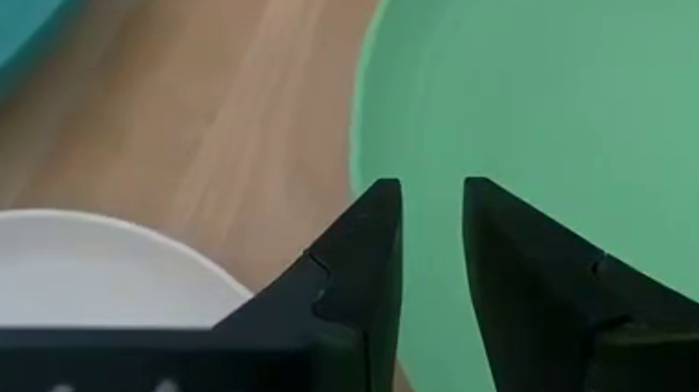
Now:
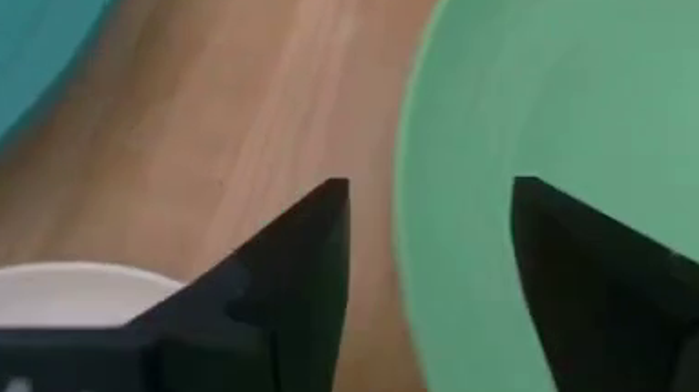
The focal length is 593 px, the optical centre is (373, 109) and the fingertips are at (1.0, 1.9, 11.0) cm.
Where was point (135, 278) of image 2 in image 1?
[109, 221]
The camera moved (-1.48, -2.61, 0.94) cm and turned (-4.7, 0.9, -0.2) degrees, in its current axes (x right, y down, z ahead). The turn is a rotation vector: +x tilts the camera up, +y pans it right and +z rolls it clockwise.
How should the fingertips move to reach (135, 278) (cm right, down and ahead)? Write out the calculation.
Same point in image 1: (109, 221)
Lens distortion: small
With the camera's turn undone = (109, 221) rotated by (4.7, -0.9, 0.2) degrees = (101, 171)
Disparity in y = 171 - 278 = -107 px
Pixels from centre = 171 - 109 = 62 px
Depth = (focal length * move down - pixels from centre * move ahead) / disparity = (593 * (-2.61) - 62 * 0.94) / (-107) = (-1547.73 - 58.28) / (-107) = -1606.01 / (-107) = 15.0 cm
Right of the camera = (x - centre x) * depth / focal length = (135 - 373) * 15.0 / 593 = -6.0 cm
Down from the camera = (y - centre y) * depth / focal length = (278 - 109) * 15.0 / 593 = 4.3 cm
Offset = (right, down, depth) - fingertips = (-6.0, 4.3, 15.0) - (1.0, 1.9, 11.0) = (-7.0, 2.4, 4.0) cm
Between the fingers? no
